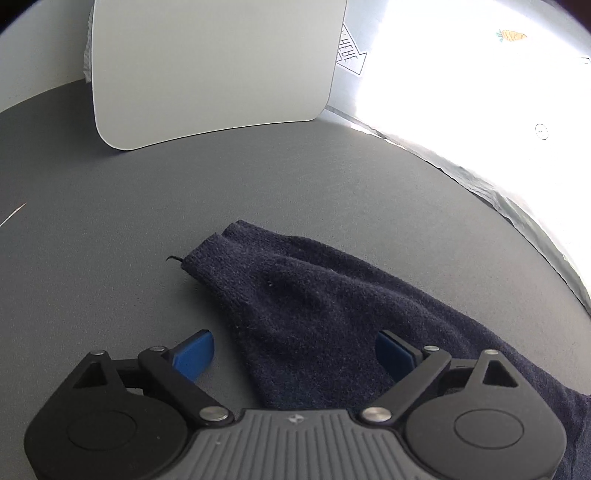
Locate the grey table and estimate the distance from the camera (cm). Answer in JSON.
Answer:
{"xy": [111, 229], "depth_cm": 21.1}

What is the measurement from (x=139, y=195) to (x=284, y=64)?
0.277 m

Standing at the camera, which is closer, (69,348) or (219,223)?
(69,348)

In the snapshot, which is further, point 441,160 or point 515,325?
point 441,160

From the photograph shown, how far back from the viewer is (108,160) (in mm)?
267

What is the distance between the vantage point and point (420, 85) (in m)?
0.377

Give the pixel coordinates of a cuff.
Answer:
[211, 251]

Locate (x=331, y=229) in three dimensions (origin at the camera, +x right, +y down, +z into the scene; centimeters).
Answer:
(3.6, -3.7, 26.7)

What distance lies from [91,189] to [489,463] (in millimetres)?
357

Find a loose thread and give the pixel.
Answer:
(174, 257)

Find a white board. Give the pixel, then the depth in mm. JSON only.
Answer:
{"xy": [211, 67], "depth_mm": 262}

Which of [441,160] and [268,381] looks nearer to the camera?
[268,381]

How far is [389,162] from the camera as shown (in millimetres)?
399

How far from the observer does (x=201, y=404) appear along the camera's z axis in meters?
0.064

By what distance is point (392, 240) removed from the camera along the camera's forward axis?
274 mm

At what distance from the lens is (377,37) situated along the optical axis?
34.8 centimetres

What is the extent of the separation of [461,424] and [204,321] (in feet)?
0.532

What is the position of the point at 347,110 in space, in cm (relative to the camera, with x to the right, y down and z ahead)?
(10.0, -30.0, 45.9)

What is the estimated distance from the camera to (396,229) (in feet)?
0.946

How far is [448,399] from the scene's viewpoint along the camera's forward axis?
2.38 inches

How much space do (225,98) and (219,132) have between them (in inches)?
2.08
